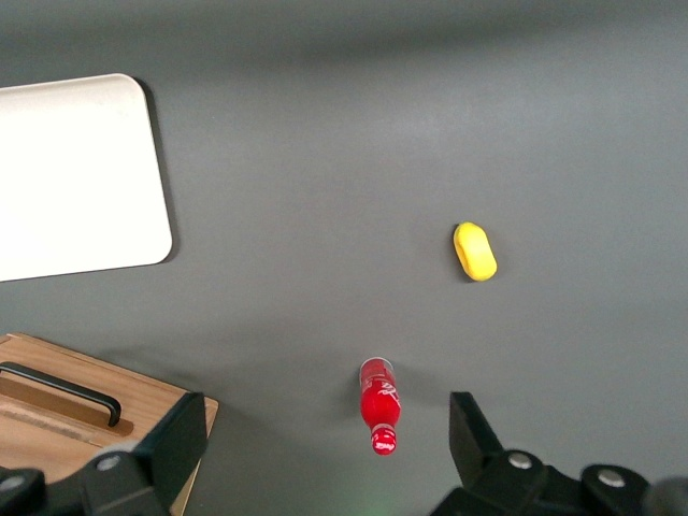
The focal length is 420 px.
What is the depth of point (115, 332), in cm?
63.1
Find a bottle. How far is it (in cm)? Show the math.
Position in the image: (381, 407)
Endpoints: (361, 410), (398, 402)
Apparent span = sqrt((398 - 361)^2 + (410 - 402)^2) = 38 px
Actual span: about 4.8 cm
Distance from the camera = focal length * actual span / apparent span = 420 * 4.8 / 38 = 53.1 cm
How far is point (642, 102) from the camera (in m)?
0.582
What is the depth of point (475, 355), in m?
0.641
